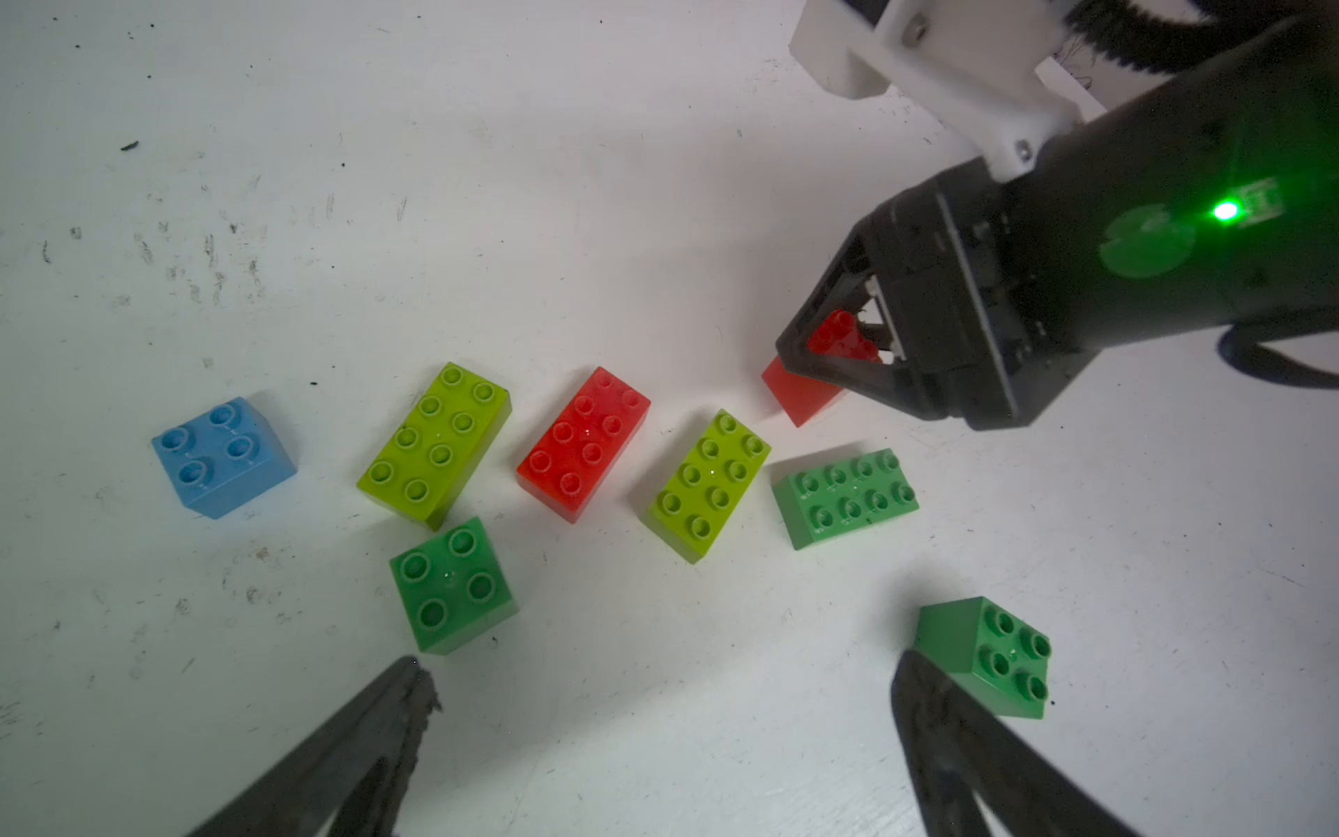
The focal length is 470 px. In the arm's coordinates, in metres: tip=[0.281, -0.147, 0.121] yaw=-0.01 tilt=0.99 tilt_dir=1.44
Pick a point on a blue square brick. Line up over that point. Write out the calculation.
Blue square brick: at (225, 460)
Spot straight below the gripper: (613, 686)
Gap right in the picture ≈ -0.156 m
Gap up in the picture ≈ 0.070 m
Picture right, in the arm's axes = (cos(yaw), sin(yaw)) = (cos(-0.01), sin(-0.01)) = (1.000, -0.010)
Picture up, in the arm's axes = (-sin(yaw), cos(yaw)) = (0.010, 1.000)
Move = gap right * picture right + gap up * picture up = -0.156 * (1.000, -0.010) + 0.070 * (0.010, 1.000) = (-0.155, 0.072) m
Goal = tip + move = (0.281, -0.147) + (-0.155, 0.072) = (0.126, -0.075) m
Distance to move = sqrt((-0.155)^2 + 0.072^2) = 0.171 m
Lined up already (within 0.02 m)? 0.171 >= 0.02, so no
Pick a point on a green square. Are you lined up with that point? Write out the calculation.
Green square: at (457, 600)
Spot straight below the gripper: (613, 686)
Gap right in the picture ≈ -0.057 m
Gap up in the picture ≈ 0.023 m
Picture right, in the arm's axes = (cos(yaw), sin(yaw)) = (cos(-0.01), sin(-0.01)) = (1.000, -0.010)
Picture up, in the arm's axes = (-sin(yaw), cos(yaw)) = (0.010, 1.000)
Move = gap right * picture right + gap up * picture up = -0.057 * (1.000, -0.010) + 0.023 * (0.010, 1.000) = (-0.057, 0.024) m
Goal = tip + move = (0.281, -0.147) + (-0.057, 0.024) = (0.224, -0.123) m
Distance to move = sqrt((-0.057)^2 + 0.024^2) = 0.062 m
Lined up (within 0.02 m)? 0.062 >= 0.02, so no
